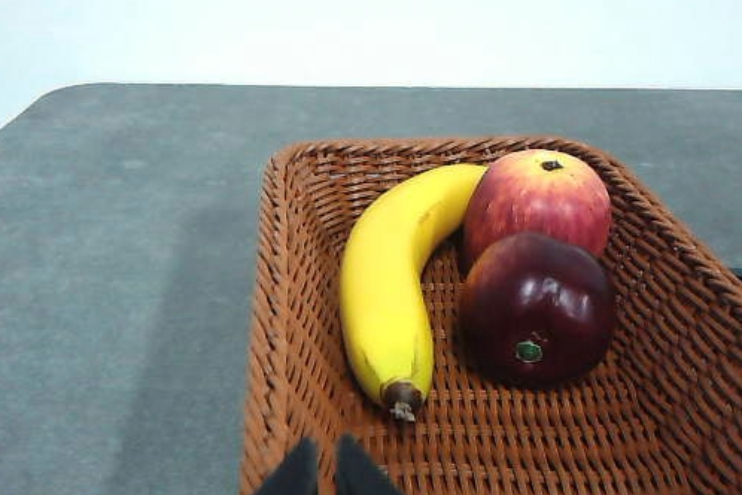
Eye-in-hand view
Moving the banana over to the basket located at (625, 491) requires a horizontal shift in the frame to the right.
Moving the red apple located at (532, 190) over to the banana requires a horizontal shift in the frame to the left.
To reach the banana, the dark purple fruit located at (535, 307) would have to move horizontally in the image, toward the left.
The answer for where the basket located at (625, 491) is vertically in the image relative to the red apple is down.
